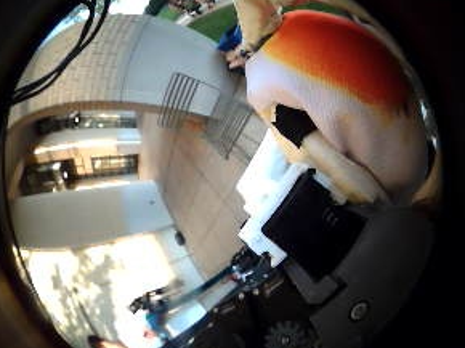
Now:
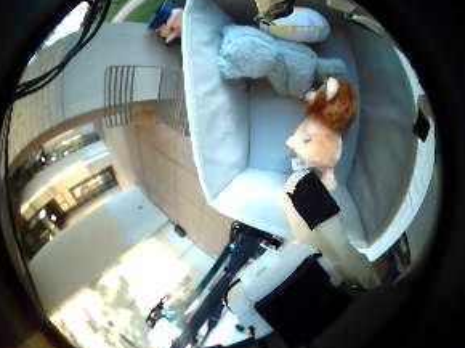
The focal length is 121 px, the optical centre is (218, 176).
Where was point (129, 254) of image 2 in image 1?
[123, 239]
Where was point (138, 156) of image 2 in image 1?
[169, 157]
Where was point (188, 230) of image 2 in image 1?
[188, 240]
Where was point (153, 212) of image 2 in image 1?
[161, 211]
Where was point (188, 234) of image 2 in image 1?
[186, 245]
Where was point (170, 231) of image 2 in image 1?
[170, 235]
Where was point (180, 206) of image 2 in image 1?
[190, 216]
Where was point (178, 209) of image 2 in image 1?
[187, 218]
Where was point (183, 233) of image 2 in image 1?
[182, 242]
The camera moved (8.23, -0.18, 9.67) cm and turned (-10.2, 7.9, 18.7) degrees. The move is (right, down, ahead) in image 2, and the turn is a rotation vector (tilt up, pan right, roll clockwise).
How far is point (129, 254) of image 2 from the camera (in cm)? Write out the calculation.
Match in image 1: (123, 239)
Lens distortion: too large to triangulate
Depth ≈ 211.6 cm
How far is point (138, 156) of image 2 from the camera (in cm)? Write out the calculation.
Match in image 1: (169, 157)
Lens distortion: too large to triangulate
Depth ≈ 249.3 cm
